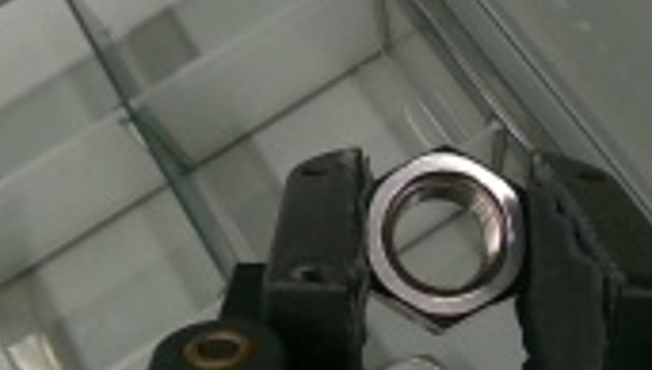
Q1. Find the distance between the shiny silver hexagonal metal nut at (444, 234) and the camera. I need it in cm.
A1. around 19.7cm

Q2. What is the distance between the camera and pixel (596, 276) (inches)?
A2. around 3.0in

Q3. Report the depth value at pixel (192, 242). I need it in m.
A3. around 0.212m

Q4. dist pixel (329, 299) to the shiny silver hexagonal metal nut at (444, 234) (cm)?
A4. around 12.4cm

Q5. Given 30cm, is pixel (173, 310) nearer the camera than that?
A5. yep

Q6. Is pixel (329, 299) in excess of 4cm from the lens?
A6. yep

